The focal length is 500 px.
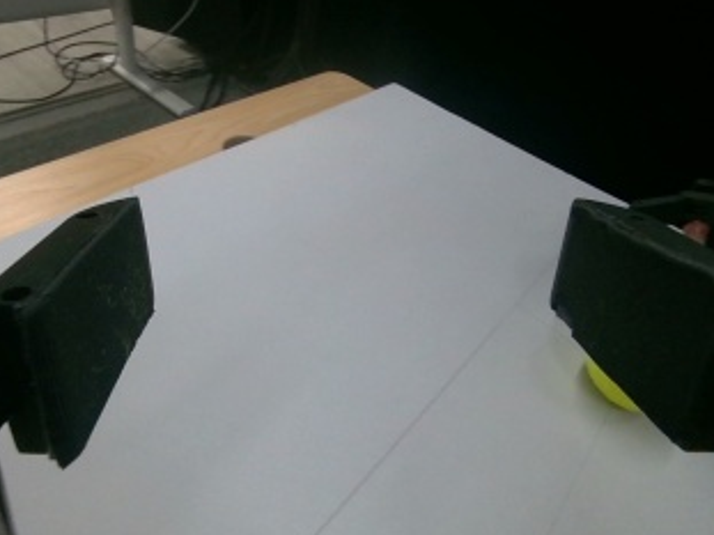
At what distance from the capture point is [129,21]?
1773mm

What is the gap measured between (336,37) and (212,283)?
4.685 ft

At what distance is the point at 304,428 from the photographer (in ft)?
0.957

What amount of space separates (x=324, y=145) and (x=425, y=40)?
102.8 cm

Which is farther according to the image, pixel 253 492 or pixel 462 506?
pixel 462 506

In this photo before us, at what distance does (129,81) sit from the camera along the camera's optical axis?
1.884 meters

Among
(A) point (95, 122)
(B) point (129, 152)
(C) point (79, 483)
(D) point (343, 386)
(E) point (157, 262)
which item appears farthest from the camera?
(A) point (95, 122)

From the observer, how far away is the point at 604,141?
1.121 metres

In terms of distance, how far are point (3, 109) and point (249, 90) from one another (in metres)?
0.878

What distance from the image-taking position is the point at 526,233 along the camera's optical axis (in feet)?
1.617

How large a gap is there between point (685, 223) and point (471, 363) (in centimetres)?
20.8

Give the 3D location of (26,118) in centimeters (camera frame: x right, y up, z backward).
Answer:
(-112.4, 50.8, -160.7)

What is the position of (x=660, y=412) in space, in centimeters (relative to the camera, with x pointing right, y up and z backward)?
(4.7, -2.3, -8.1)

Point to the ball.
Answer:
[607,384]

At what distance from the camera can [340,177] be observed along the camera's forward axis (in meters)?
0.492

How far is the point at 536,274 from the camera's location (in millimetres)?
448

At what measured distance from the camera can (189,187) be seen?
42.8 centimetres

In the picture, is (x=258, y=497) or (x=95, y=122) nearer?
(x=258, y=497)
